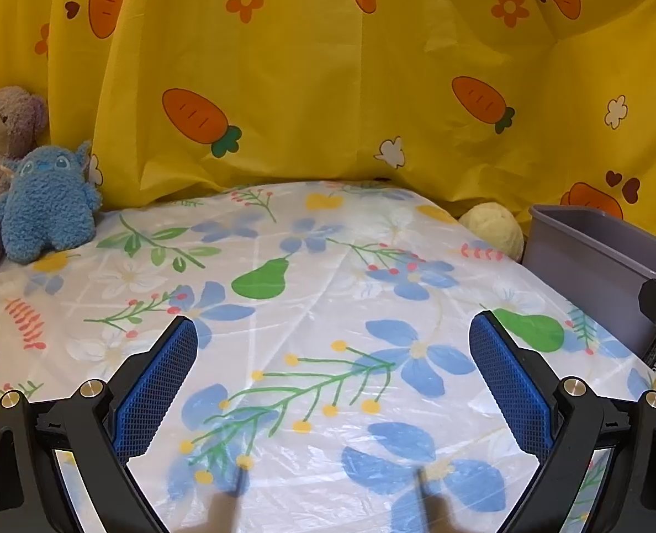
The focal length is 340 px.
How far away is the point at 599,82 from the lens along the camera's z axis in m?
0.42

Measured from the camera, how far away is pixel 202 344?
0.28 m

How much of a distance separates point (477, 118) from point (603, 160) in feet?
0.93

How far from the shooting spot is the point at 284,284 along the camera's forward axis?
362mm

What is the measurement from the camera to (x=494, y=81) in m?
0.55

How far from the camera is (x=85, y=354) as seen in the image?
24.2 cm

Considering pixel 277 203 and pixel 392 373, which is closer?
pixel 392 373

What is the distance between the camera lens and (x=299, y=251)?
42.3 cm

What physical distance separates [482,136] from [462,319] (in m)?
0.48

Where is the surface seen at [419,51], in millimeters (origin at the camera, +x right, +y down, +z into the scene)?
(174, -403, 524)

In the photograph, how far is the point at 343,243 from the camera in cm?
43.9

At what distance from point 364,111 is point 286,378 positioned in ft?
1.36

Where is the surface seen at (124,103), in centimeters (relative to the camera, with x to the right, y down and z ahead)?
(-30.3, -22.9, 38.5)

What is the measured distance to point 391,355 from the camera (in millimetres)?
275

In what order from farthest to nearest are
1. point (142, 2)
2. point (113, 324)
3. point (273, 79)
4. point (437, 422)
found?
point (273, 79) > point (142, 2) > point (113, 324) > point (437, 422)

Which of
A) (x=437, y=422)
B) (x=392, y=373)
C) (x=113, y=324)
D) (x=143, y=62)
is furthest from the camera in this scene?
(x=143, y=62)

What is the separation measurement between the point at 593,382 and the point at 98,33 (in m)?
0.80

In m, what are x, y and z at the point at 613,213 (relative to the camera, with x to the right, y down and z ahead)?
(0.574, -0.085, 0.488)

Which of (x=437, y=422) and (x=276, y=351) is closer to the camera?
(x=437, y=422)

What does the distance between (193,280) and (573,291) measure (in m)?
0.44

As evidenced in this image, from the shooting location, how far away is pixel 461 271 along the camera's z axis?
15.27 inches

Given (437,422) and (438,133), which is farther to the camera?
(438,133)

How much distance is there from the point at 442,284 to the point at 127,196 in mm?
487
